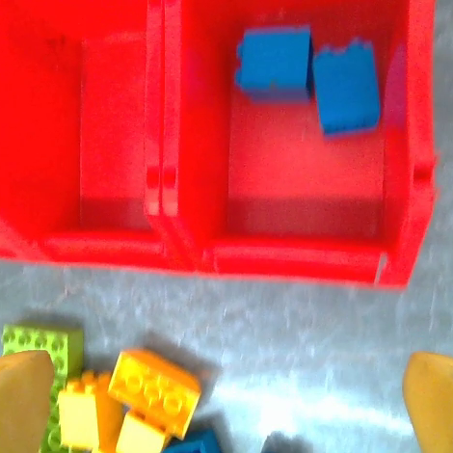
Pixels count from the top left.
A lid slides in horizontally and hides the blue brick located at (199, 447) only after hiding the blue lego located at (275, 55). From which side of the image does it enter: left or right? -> right
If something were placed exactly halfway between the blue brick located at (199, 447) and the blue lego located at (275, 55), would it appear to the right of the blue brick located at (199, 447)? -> yes
